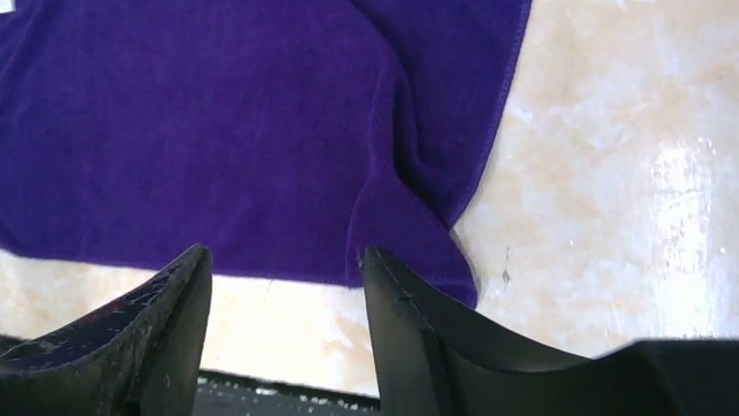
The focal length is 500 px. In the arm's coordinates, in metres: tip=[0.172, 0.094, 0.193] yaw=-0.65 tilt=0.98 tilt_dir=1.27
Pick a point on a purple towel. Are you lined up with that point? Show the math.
Purple towel: pixel (250, 55)
Where the gripper would land if it went straight down: (424, 224)
Error right in the picture ≈ -0.130 m
Error up in the picture ≈ 0.121 m
Picture right, in the arm's axes = (cos(yaw), sin(yaw)) = (cos(-0.65), sin(-0.65)) = (0.796, -0.605)
Picture up, in the arm's axes = (-sin(yaw), cos(yaw)) = (0.605, 0.796)
Move = error right × picture right + error up × picture up = -0.130 × (0.796, -0.605) + 0.121 × (0.605, 0.796) = (-0.030, 0.175) m
Goal = tip + move = (0.172, 0.094) + (-0.030, 0.175) = (0.142, 0.269) m
Length of the move = √((-0.030)² + 0.175²) = 0.178 m
Lined up (within 0.02 m)? 0.178 ≥ 0.02, so no
